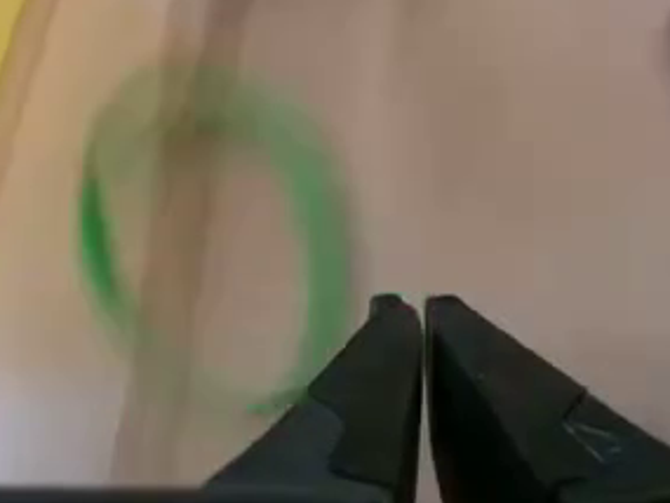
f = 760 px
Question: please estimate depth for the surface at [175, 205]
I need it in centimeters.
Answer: About 15.3cm.

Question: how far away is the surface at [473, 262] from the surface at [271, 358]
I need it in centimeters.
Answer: About 3.9cm.

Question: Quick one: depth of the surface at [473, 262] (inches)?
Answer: About 5.0in.

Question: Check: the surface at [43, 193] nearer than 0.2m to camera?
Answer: Yes.

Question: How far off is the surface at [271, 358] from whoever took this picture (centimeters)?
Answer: About 13.4cm.

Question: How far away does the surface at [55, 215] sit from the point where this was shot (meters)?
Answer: About 0.163m.

